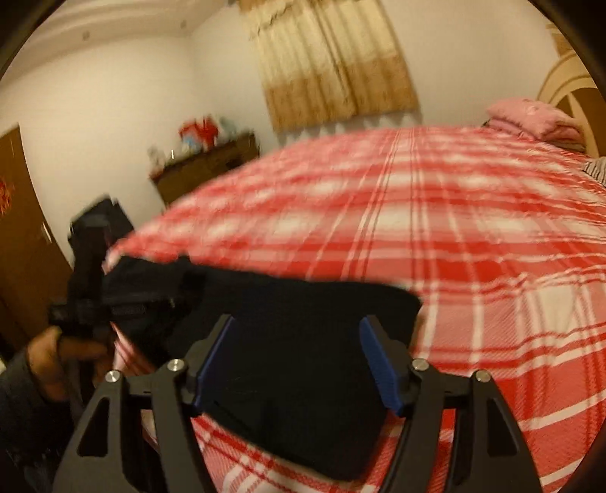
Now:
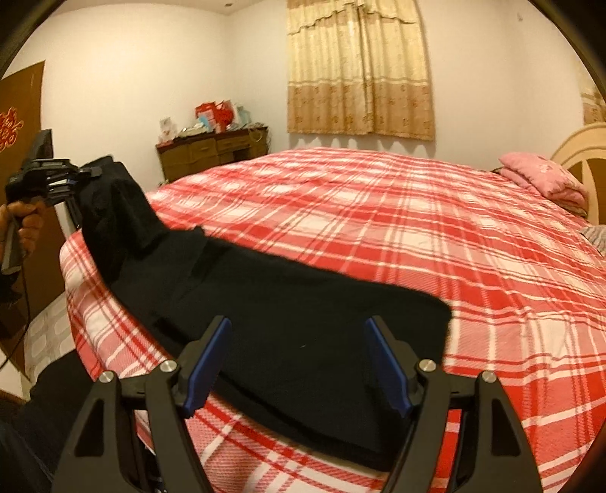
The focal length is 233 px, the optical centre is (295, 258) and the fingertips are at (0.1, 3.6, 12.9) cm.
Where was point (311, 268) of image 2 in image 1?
[275, 276]
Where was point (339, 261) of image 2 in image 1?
[308, 262]
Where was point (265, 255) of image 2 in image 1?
[236, 271]
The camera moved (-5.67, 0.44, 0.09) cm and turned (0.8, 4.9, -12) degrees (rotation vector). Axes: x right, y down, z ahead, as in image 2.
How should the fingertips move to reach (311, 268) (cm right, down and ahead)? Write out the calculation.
Match in image 1: (275, 276)
Lens distortion: small
Without the rotation = (275, 276) rotated by (-0.8, -4.9, 12) degrees = (251, 273)
Disparity in x = 251 - 311 = -60 px
Pixels from centre = 251 - 295 = -44 px
Depth = (focal length · move right - pixels from centre · move ahead) / disparity = (233 · (-5.67) - (-44) · 0.09) / (-60) = (-1321.11 - (-3.96)) / (-60) = -1317.15 / (-60) = 22.0 cm
Right of the camera = (x - centre x) · depth / focal length = (311 - 295) · 22.0 / 233 = 1.5 cm
Down from the camera = (y - centre y) · depth / focal length = (268 - 258) · 22.0 / 233 = 0.9 cm
From the fingertips = (right, down, depth) - fingertips = (1.5, 0.9, 22.0) - (0.1, 3.6, 12.9) = (1.4, -2.7, 9.1) cm
Between the fingers? no
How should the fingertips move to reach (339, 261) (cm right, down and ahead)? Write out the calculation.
Match in image 1: (308, 262)
Lens distortion: small
Without the rotation = (308, 262) rotated by (-0.8, -4.9, 12) degrees = (287, 266)
Disparity in x = 287 - 339 = -52 px
Pixels from centre = 287 - 295 = -8 px
Depth = (focal length · move right - pixels from centre · move ahead) / disparity = (233 · (-5.67) - (-8) · 0.09) / (-52) = (-1321.11 - (-0.72)) / (-52) = -1320.39 / (-52) = 25.4 cm
Right of the camera ≈ 4.9 cm
Down from the camera ≈ 0.2 cm
From the fingertips = (right, down, depth) - fingertips = (4.9, 0.2, 25.4) - (0.1, 3.6, 12.9) = (4.8, -3.4, 12.5) cm
Between the fingers? no
